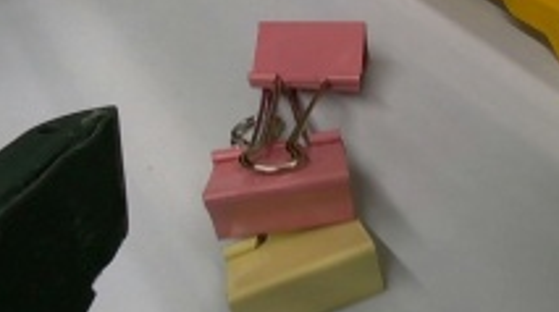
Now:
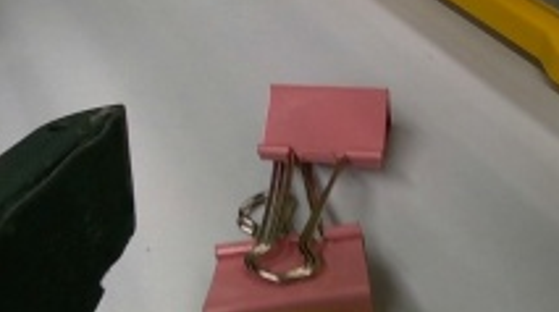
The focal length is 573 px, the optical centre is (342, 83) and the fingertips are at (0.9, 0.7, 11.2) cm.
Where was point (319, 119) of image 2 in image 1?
[302, 50]
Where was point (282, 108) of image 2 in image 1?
[269, 42]
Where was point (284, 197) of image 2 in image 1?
[272, 118]
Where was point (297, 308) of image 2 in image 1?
[287, 192]
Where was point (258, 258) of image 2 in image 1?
[251, 155]
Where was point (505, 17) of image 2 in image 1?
out of view
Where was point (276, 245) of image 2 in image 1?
[266, 147]
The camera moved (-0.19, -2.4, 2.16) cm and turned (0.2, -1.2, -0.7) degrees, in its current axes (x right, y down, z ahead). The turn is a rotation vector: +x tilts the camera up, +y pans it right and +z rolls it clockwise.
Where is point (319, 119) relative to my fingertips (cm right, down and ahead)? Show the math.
In image 1: (302, 50)
Lens distortion: small
Corrected for the turn = (302, 50) rotated by (-0.2, 1.2, 0.7) degrees = (314, 52)
Parallax in y = 52 − 119 = -67 px
Pixels from centre = 52 − 83 = -31 px
Depth = (focal length × move down − pixels from centre × move ahead) ÷ parallax = (573 × (-2.4) − (-31) × 2.16) ÷ (-67) = (-1375.2 − (-66.96)) ÷ (-67) = -1308.24 ÷ (-67) = 19.5 cm
Right of the camera = (x − centre x) × depth ÷ focal length = (319 − 342) × 19.5 ÷ 573 = -0.8 cm
Down from the camera = (y − centre y) × depth ÷ focal length = (119 − 83) × 19.5 ÷ 573 = 1.2 cm
Offset = (right, down, depth) − fingertips = (-0.8, 1.2, 19.5) − (0.9, 0.7, 11.2) = (-1.7, 0.5, 8.3) cm
Would closing now pinch that exact spot? no
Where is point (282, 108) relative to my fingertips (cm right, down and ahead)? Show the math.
In image 1: (269, 42)
Lens distortion: small
Corrected for the turn = (269, 42) rotated by (-0.2, 1.2, 0.7) degrees = (282, 43)
Parallax in y = 43 − 108 = -65 px
Pixels from centre = 43 − 83 = -40 px
Depth = (focal length × move down − pixels from centre × move ahead) ÷ parallax = (573 × (-2.4) − (-40) × 2.16) ÷ (-65) = (-1375.2 − (-86.4)) ÷ (-65) = -1288.8 ÷ (-65) = 19.8 cm
Right of the camera = (x − centre x) × depth ÷ focal length = (282 − 342) × 19.8 ÷ 573 = -2.1 cm
Down from the camera = (y − centre y) × depth ÷ focal length = (108 − 83) × 19.8 ÷ 573 = 0.9 cm
Offset = (right, down, depth) − fingertips = (-2.1, 0.9, 19.8) − (0.9, 0.7, 11.2) = (-3.0, 0.2, 8.6) cm
Would closing now pinch that exact spot? no
